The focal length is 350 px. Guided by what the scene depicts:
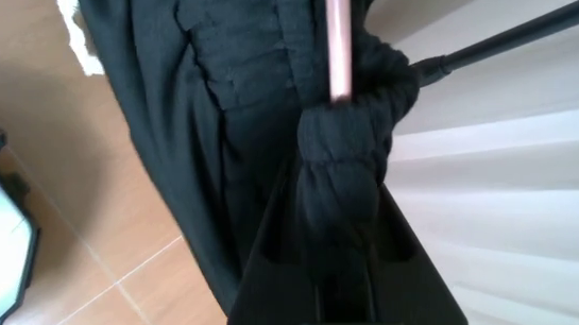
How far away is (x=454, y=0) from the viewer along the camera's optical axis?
59.3 cm

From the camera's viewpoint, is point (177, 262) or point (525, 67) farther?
point (177, 262)

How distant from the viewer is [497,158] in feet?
2.337

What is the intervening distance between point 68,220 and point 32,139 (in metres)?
0.231

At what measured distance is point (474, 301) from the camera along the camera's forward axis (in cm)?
105.7

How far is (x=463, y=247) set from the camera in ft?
3.181

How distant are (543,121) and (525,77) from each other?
0.292 feet

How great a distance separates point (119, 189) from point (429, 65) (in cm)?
87.2

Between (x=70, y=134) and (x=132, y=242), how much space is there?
0.340 m

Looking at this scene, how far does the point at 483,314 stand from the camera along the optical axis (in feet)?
3.451

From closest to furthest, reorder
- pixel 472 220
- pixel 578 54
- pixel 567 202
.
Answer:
pixel 578 54 < pixel 567 202 < pixel 472 220

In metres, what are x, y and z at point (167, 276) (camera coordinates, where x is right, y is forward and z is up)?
(-0.360, 1.013, -0.338)

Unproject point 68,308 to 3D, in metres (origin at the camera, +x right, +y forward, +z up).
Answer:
(-0.586, 0.908, -0.389)

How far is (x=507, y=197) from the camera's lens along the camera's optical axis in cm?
74.9

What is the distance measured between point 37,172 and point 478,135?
42.77 inches

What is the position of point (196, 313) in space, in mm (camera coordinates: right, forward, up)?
(-285, 1044, -464)

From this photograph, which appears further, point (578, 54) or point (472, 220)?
point (472, 220)

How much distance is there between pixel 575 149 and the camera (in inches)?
22.55

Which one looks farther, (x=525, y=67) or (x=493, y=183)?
(x=493, y=183)

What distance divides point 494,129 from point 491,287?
0.540 m

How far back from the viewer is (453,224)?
3.113ft

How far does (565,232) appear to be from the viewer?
0.678m

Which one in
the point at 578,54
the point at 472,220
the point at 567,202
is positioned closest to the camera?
the point at 578,54
